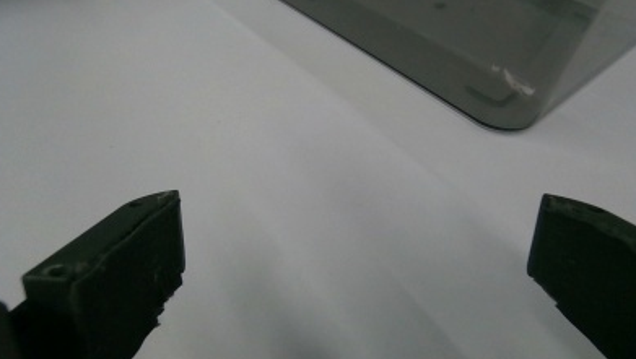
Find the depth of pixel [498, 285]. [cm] 13.1 centimeters
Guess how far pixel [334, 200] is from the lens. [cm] 15.8 centimeters
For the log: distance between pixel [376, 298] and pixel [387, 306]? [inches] 0.2 inches
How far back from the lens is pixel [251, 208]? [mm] 157 millimeters
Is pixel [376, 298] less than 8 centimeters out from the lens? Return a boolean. false
